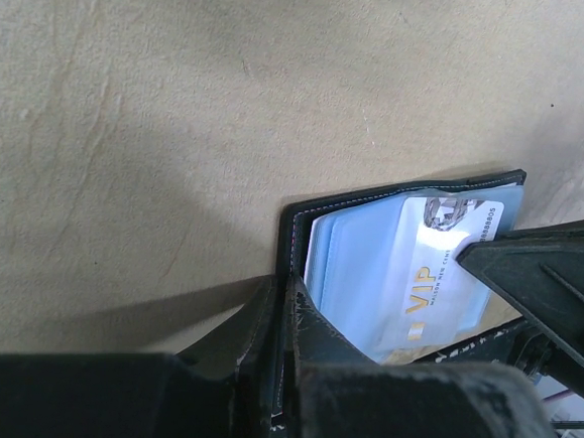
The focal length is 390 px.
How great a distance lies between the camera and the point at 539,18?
179 mm

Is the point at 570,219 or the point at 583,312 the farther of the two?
the point at 570,219

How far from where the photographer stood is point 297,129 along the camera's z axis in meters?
0.129

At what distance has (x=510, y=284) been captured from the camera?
0.186m

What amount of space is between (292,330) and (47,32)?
84 millimetres

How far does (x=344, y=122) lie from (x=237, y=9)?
5.3cm

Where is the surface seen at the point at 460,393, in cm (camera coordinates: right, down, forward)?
(1.3, 1.4, 3.1)

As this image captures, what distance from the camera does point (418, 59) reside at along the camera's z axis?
0.146 meters

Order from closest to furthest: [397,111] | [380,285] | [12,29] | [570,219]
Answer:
[12,29]
[397,111]
[380,285]
[570,219]

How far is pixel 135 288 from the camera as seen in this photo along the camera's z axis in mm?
120

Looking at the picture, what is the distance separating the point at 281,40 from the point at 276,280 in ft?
0.254

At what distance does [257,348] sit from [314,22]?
9.4 centimetres

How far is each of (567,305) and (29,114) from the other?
0.726 ft

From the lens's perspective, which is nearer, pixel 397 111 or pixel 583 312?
pixel 397 111

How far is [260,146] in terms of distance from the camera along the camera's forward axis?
124 millimetres

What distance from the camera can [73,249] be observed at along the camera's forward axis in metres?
0.105

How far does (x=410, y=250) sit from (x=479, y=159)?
0.220 feet

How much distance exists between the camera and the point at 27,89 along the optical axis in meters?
0.086

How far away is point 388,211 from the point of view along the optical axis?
0.534ft

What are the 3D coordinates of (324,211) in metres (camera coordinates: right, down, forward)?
(0.012, -0.003, 0.147)

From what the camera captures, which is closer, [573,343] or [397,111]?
[397,111]

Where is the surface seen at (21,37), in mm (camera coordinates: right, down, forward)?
(-56, -37, 82)

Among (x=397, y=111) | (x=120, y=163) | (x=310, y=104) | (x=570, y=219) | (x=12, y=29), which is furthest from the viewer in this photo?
(x=570, y=219)
